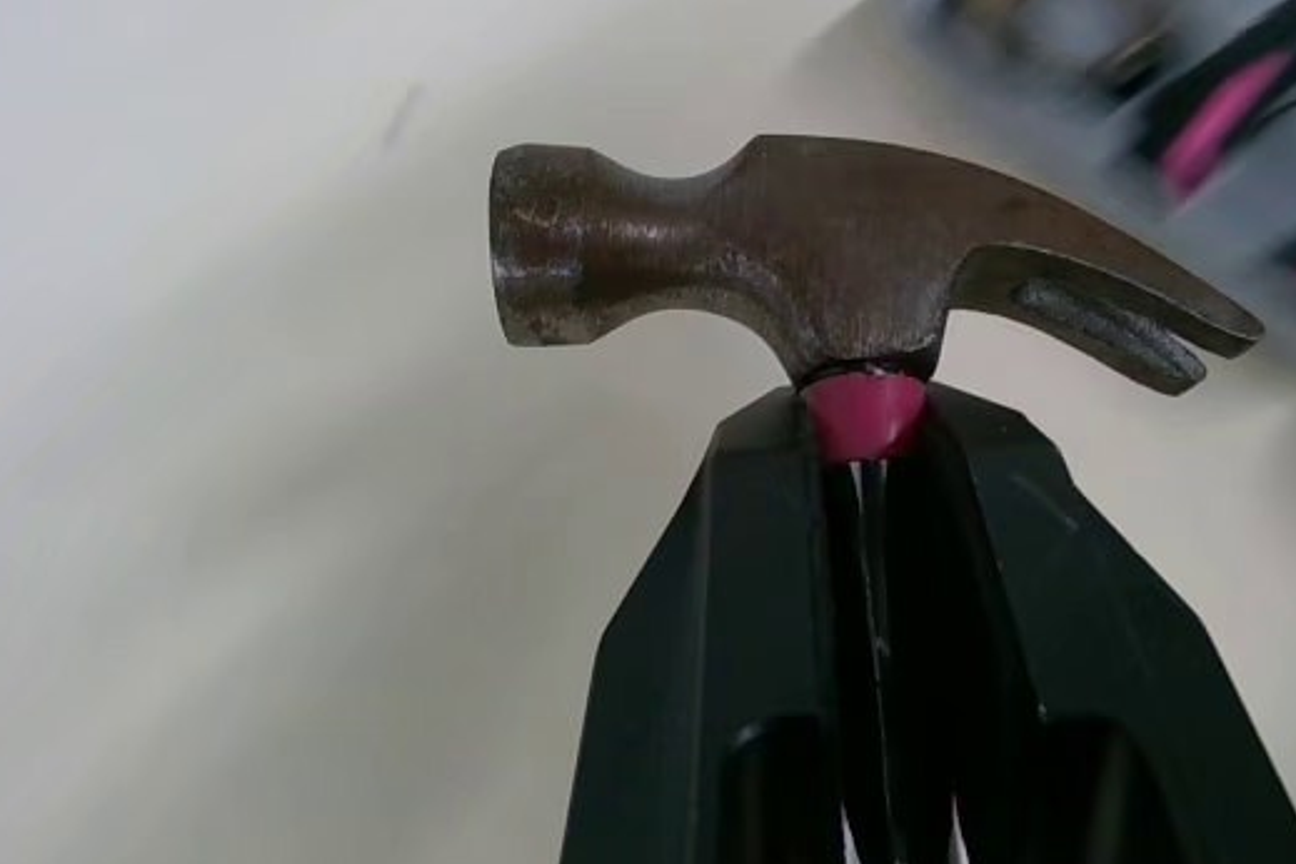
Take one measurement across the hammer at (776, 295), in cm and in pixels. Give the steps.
Real size ≈ 7.4 cm
Endpoints: (494, 280), (1257, 322)
Size in pixels = √((1257 − 494)² + (322 − 280)²) = 764 px
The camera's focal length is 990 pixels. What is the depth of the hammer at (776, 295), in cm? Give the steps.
Depth = focal length × real size / size in pixels = 990 × 7.4 / 764 = 9.6 cm
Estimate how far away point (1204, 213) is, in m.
0.183
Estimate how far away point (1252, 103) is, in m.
0.184
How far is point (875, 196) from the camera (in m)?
0.093
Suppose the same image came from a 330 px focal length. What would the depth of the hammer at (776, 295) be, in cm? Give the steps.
Depth = focal length × real size / size in pixels = 330 × 7.4 / 764 = 3.2 cm
